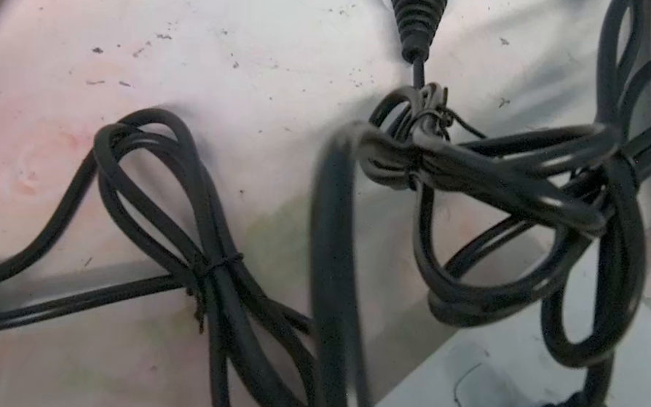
lens-to-point at (298, 161) distance = 20.4 centimetres
the point at (601, 370) to the point at (255, 239) dist = 12.9 centimetres
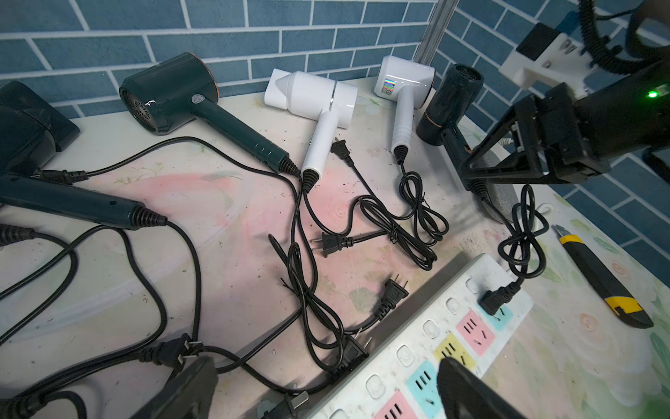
lens-to-point at (320, 351) distance = 24.2 centimetres
the point at (446, 63) to the point at (165, 48) dist = 61.7 centimetres
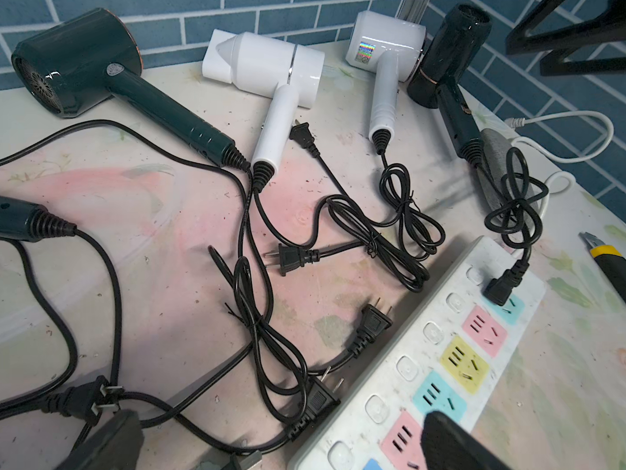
lens-to-point at (372, 410) distance = 21.7 centimetres
the point at (460, 386) to the point at (369, 261) dist = 12.7 centimetres
